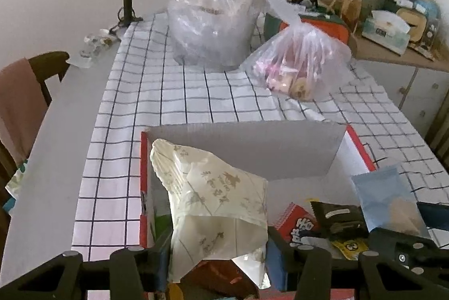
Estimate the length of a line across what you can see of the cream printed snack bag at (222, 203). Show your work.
Real span ≈ 4.4 cm
Opposite edges: (171, 211), (266, 197)
Span in the image = √((266 - 171)² + (211 - 197)²) = 96 px
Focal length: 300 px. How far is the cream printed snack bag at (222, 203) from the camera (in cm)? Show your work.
Distance from the camera = focal length × real span / span in the image = 300 × 4.4 / 96 = 13.8 cm
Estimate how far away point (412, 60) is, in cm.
84.9
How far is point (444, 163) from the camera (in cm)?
100.7
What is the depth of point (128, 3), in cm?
73.6
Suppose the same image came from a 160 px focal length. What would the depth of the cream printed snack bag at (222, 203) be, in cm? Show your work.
Distance from the camera = focal length × real span / span in the image = 160 × 4.4 / 96 = 7.3 cm
